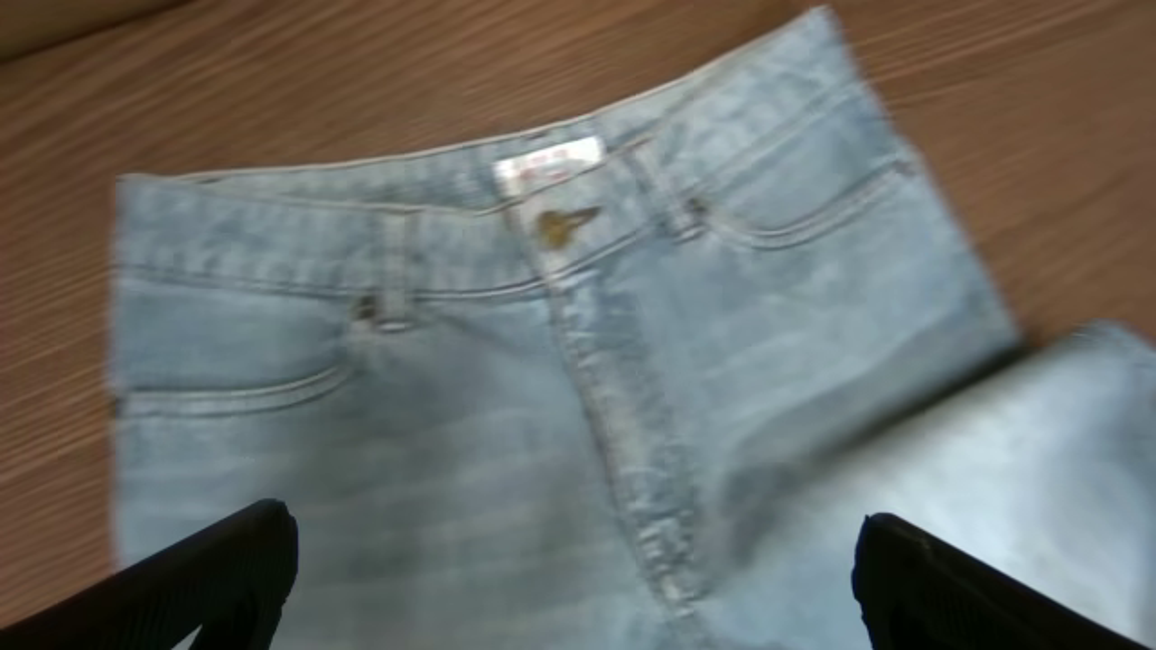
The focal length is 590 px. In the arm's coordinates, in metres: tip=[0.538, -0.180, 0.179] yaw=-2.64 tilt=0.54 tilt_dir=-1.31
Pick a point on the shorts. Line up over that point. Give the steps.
Shorts: at (539, 376)
Going straight down, the gripper lands at: (523, 424)
Offset right in the image ≈ 0.008 m
Offset up in the image ≈ 0.022 m
Image right, in the arm's axes = (cos(yaw), sin(yaw)) = (cos(-2.64), sin(-2.64)) = (-0.877, -0.481)
Image up, in the arm's axes = (-sin(yaw), cos(yaw)) = (0.481, -0.877)
Move = offset right × image right + offset up × image up = 0.008 × (-0.877, -0.481) + 0.022 × (0.481, -0.877) = (0.004, -0.023) m
New position = tip + move = (0.538, -0.180) + (0.004, -0.023) = (0.542, -0.203) m
Length of the move = √(0.004² + (-0.023)²) = 0.023 m
Lined up before moving (within 0.02 m)? 0.023 ≥ 0.02, so no
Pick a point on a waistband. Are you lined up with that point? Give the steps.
Waistband: at (358, 226)
Going straight down, the gripper lands at: (523, 424)
Offset right in the image ≈ -0.078 m
Offset up in the image ≈ 0.092 m
Image right, in the arm's axes = (cos(yaw), sin(yaw)) = (cos(-2.64), sin(-2.64)) = (-0.877, -0.481)
Image up, in the arm's axes = (-sin(yaw), cos(yaw)) = (0.481, -0.877)
Move = offset right × image right + offset up × image up = -0.078 × (-0.877, -0.481) + 0.092 × (0.481, -0.877) = (0.113, -0.043) m
New position = tip + move = (0.538, -0.180) + (0.113, -0.043) = (0.651, -0.223) m
Length of the move = √(0.113² + (-0.043)²) = 0.121 m
Lined up (within 0.02 m)? 0.121 ≥ 0.02, so no
